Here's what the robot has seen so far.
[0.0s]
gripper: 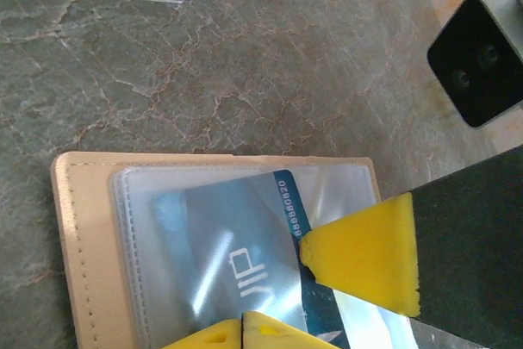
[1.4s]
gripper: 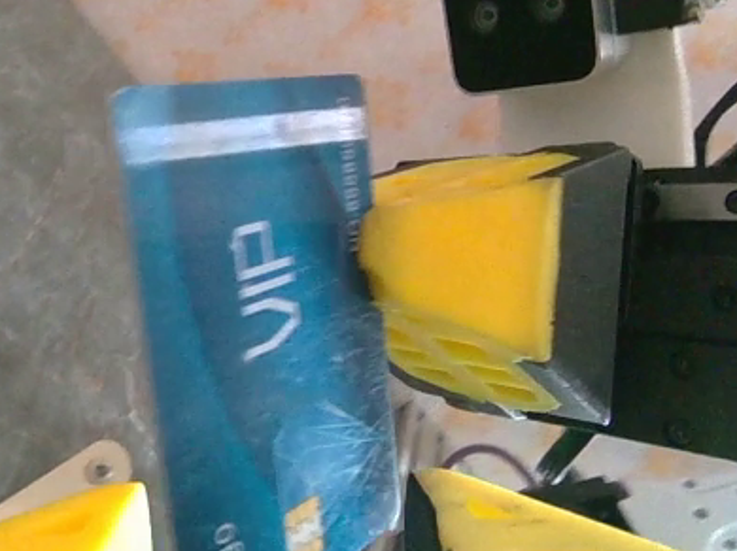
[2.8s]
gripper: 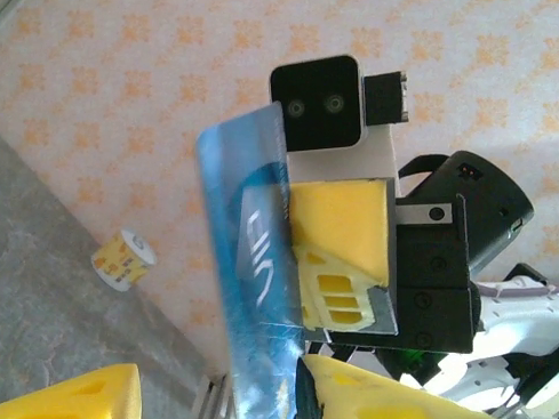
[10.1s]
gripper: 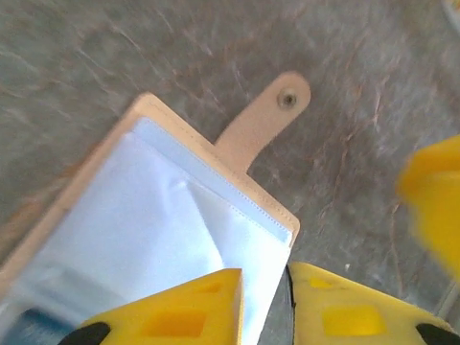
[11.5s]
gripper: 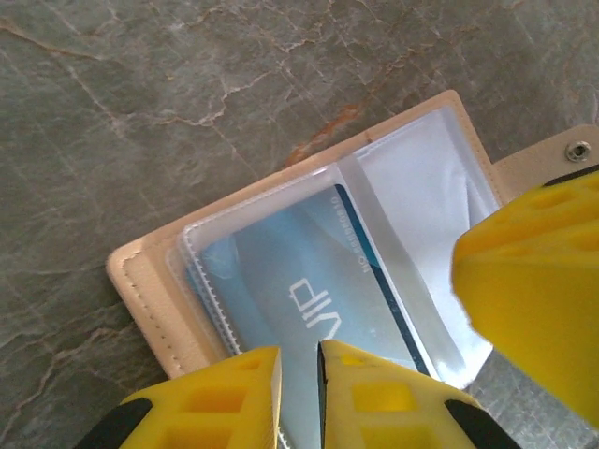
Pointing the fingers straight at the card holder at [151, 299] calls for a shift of 3.9 cm to the left and 1.2 cm up.
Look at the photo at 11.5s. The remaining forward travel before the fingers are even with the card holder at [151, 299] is 0.9 cm.
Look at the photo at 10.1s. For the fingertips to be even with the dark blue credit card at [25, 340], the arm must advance 0.5 cm.
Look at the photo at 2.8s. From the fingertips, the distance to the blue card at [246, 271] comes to 2.4 cm.
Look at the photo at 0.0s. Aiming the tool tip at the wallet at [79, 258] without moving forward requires 4.0 cm to the left and 2.6 cm up.
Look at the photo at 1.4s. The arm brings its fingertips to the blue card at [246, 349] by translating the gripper 0.6 cm to the left, 0.7 cm up and 2.5 cm forward.
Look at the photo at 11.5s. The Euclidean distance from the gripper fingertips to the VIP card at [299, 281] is 2.5 cm.
